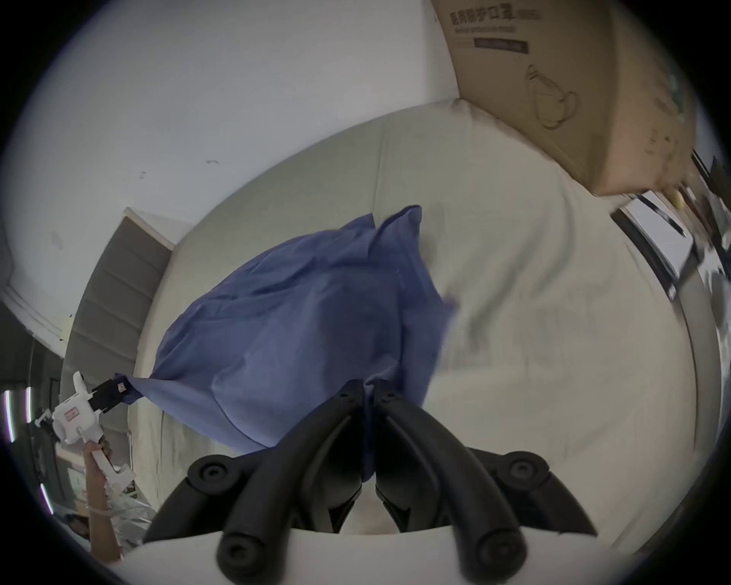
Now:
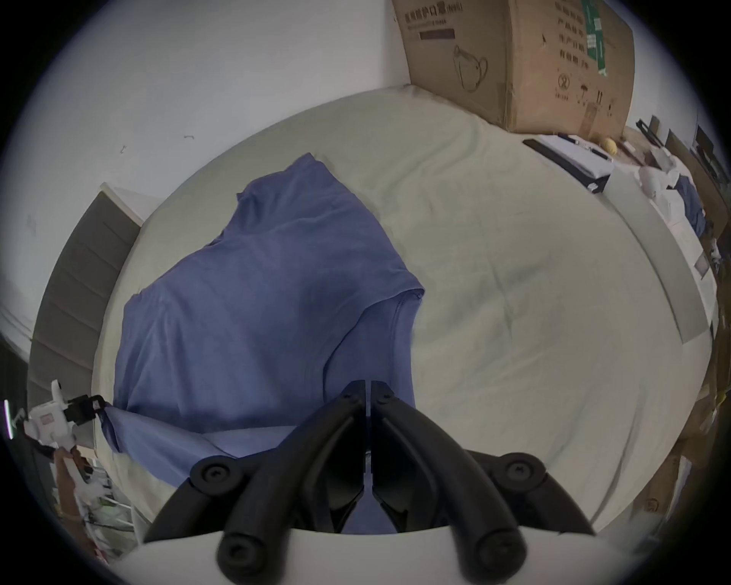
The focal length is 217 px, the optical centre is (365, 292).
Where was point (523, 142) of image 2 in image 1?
[611, 216]
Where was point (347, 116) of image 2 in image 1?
[398, 152]
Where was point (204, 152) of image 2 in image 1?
[233, 179]
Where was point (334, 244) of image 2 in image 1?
hidden
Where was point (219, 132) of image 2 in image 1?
[248, 158]
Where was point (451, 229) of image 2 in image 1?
[537, 399]
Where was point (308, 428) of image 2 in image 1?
on the gripper
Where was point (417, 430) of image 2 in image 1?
on the gripper
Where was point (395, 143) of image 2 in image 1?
[472, 220]
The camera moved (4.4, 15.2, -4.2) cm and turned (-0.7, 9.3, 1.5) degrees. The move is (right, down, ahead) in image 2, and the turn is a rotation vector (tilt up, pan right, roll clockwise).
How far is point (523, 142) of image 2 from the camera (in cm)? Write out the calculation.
Same point in image 1: (611, 216)
Lens distortion: too large to triangulate
Depth ≈ 25.9 cm
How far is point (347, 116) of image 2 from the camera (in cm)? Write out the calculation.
Same point in image 1: (398, 152)
Lens distortion: too large to triangulate
Depth ≈ 43.9 cm
